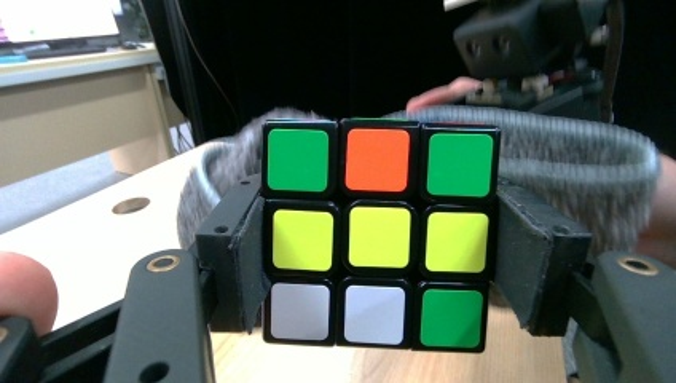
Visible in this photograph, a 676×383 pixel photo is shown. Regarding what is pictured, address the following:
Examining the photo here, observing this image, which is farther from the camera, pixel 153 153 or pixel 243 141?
pixel 153 153

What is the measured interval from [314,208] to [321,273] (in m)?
0.018

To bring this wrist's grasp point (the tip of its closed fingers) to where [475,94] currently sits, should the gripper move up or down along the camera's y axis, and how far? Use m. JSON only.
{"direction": "up", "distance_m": 0.061}

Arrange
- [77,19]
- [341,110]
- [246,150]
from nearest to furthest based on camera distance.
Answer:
[246,150]
[341,110]
[77,19]

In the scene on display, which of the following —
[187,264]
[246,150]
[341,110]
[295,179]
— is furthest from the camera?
[341,110]

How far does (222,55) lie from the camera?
4.774 feet

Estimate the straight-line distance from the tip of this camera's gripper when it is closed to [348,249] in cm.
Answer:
2.2

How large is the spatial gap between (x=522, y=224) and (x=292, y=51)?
4.483ft

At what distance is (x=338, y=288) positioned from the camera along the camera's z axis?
0.096m

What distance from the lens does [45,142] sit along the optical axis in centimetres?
138.2

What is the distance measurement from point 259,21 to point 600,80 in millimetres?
1378

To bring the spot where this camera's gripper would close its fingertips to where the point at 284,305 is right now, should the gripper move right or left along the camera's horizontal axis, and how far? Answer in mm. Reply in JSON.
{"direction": "left", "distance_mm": 24}

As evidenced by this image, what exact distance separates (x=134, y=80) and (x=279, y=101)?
2.641ft

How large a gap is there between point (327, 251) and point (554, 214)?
56mm

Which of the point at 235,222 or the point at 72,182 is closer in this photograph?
the point at 235,222

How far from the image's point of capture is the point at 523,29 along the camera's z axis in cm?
15.4

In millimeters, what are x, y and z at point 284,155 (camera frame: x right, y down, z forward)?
(-14, -10, 92)

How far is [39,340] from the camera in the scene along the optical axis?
0.200 feet

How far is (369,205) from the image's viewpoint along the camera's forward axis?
9.3 centimetres

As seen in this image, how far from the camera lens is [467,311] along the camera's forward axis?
93 mm

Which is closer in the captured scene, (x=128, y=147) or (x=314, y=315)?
(x=314, y=315)

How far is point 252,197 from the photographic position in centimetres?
9.2

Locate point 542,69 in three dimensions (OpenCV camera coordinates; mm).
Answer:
(96, -57, 160)

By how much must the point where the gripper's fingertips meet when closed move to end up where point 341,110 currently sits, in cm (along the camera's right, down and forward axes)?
(0.7, -31.6, 121.5)

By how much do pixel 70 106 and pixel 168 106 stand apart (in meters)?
0.460

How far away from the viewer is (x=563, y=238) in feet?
0.228

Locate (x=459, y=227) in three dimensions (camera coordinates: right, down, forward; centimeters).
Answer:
(3.2, 0.9, 9.1)
